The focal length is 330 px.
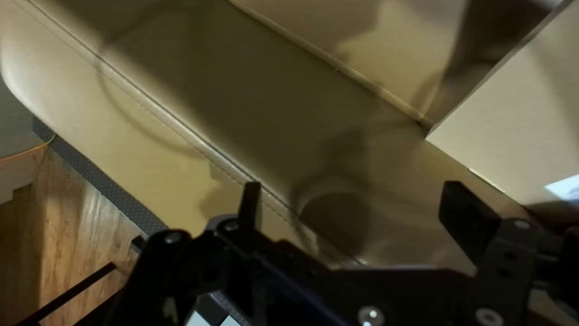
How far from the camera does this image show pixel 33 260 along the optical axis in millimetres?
2207

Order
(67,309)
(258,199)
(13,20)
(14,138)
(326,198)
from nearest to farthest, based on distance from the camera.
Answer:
(258,199), (326,198), (13,20), (14,138), (67,309)

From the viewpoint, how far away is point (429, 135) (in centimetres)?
36.0

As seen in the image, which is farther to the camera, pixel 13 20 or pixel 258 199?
pixel 13 20

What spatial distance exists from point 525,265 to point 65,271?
2.51 meters

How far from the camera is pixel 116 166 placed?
0.862ft

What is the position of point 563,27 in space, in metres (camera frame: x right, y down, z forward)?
(0.224, -0.113, 0.273)

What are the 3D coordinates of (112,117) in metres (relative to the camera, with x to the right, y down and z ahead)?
(-0.132, -0.034, 0.244)

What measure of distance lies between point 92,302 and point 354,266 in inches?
91.73

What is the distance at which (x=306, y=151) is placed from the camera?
0.25 metres

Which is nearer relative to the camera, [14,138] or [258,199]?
[258,199]

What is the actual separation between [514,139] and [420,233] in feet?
0.57

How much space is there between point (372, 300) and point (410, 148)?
27.9 cm

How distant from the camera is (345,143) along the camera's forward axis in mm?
282

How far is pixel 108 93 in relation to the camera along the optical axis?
0.779 ft

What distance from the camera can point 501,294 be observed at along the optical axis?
77 mm

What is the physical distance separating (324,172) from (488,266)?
0.500 ft

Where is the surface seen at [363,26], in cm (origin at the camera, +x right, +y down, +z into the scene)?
(8.3, -15.8, 38.1)

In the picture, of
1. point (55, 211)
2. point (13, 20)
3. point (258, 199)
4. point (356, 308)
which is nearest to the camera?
point (356, 308)

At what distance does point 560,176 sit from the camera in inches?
12.67

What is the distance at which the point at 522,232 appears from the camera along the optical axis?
0.11m

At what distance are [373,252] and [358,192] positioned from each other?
1.99 inches

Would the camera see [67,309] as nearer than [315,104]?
No
